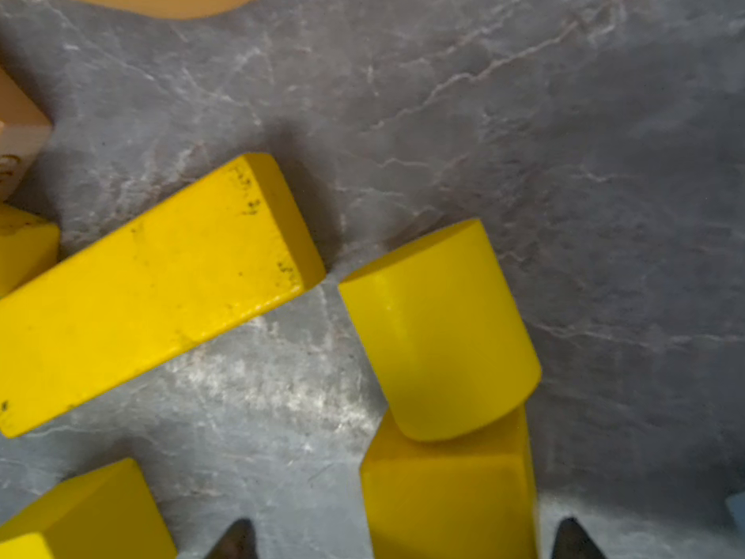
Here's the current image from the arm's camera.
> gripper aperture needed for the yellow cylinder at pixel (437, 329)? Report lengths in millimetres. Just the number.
28
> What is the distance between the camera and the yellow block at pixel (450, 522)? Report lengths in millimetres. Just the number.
95
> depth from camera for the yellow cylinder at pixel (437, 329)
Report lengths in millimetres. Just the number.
92
